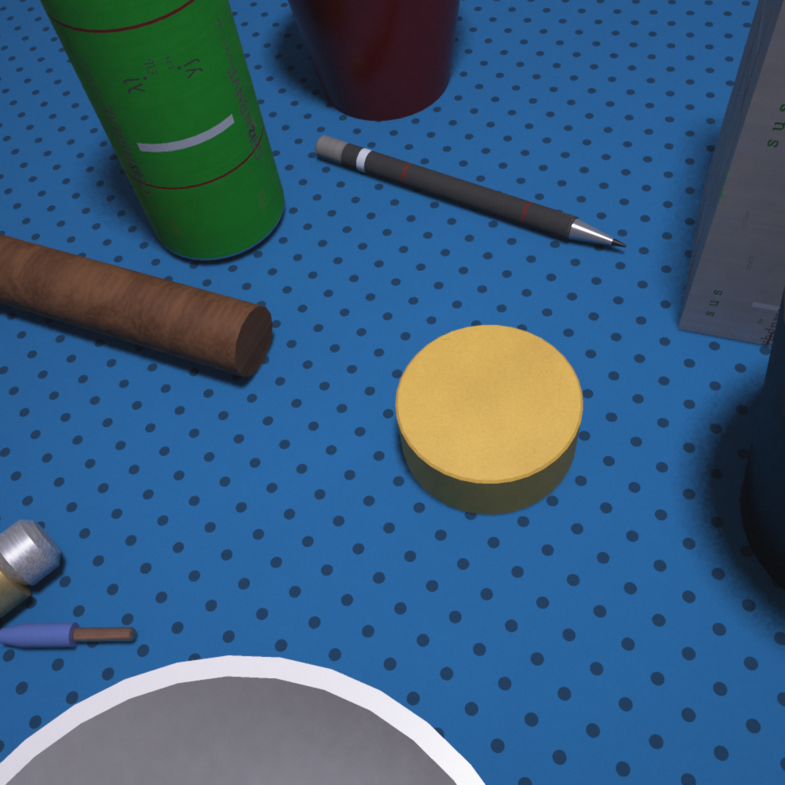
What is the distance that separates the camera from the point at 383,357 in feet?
0.933

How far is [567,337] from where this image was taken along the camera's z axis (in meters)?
0.281

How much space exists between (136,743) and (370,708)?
0.042 m

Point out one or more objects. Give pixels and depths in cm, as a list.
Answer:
- pen (461,191): 31.2 cm

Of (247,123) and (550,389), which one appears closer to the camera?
(550,389)

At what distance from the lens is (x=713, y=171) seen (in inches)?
10.81

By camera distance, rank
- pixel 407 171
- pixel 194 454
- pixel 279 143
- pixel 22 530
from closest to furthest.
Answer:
pixel 22 530
pixel 194 454
pixel 407 171
pixel 279 143

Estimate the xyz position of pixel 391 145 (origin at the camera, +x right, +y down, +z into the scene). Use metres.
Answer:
(0.000, -0.103, 0.342)

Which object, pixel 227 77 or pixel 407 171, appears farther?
pixel 407 171

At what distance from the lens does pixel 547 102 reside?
0.346 m

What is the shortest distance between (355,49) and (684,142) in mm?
135

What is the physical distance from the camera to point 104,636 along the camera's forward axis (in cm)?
23.6

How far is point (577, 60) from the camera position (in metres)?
0.358

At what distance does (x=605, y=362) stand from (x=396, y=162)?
4.59 inches

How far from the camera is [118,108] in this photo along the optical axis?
0.836 ft

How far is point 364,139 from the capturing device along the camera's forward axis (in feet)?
1.133

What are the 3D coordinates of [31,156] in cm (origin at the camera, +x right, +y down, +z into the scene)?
(-15.9, -10.4, 36.1)

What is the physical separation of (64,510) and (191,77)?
0.142 m
